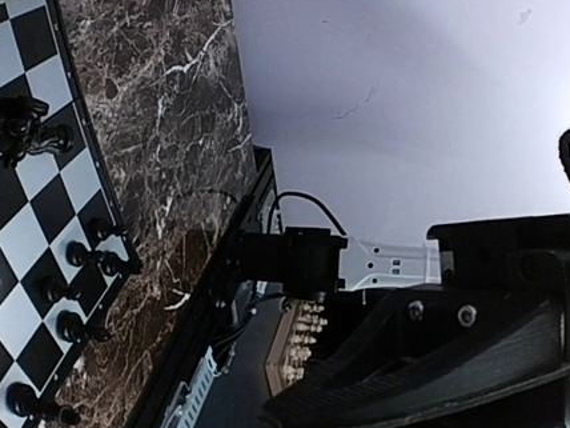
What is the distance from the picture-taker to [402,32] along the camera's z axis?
0.592 m

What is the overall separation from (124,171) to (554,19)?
584 mm

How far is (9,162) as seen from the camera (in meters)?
0.211

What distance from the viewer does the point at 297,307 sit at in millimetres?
880

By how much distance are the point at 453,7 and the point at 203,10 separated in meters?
0.335

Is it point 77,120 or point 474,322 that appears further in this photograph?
point 77,120

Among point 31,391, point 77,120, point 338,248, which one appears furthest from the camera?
point 338,248

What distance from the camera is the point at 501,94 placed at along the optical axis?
0.611 meters

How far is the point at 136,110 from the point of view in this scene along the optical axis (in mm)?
362

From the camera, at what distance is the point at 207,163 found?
0.508 m

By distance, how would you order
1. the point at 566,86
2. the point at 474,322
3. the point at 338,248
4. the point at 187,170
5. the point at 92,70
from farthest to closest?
the point at 566,86, the point at 338,248, the point at 187,170, the point at 92,70, the point at 474,322

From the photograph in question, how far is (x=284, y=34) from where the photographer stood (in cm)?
62.5

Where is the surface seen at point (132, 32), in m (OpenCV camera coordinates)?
(-0.125, -0.150, 0.343)

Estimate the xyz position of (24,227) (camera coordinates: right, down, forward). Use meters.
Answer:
(-0.144, 0.007, 0.225)

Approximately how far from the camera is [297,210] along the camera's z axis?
81.4 cm

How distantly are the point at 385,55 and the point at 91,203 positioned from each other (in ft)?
1.580

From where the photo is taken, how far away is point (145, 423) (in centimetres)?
38.2

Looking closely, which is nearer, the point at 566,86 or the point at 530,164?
the point at 566,86

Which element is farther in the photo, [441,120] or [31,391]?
[441,120]

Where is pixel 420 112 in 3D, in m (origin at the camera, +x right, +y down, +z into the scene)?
(0.204, -0.153, 0.660)

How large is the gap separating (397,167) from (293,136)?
0.574ft

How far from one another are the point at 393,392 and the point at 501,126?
65.1 centimetres

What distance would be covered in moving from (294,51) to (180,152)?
28.7 centimetres
